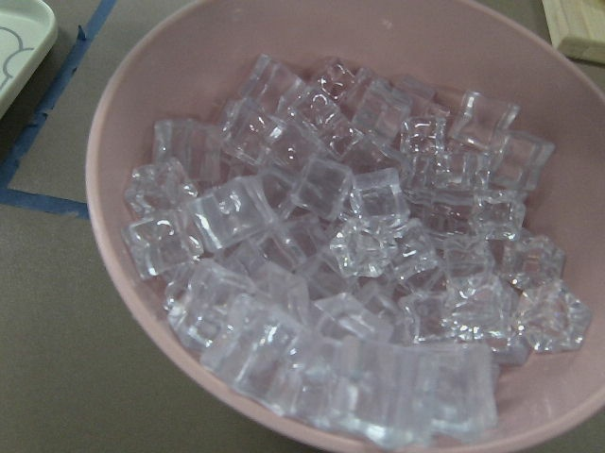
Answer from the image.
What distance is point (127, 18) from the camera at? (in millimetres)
around 310 millimetres
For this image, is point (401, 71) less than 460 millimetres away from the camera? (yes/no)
yes
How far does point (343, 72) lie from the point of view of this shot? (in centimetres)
around 22.9 centimetres
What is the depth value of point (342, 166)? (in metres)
around 0.201 metres
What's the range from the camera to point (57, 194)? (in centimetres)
around 23.9 centimetres
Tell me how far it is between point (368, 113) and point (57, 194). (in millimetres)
around 172 millimetres
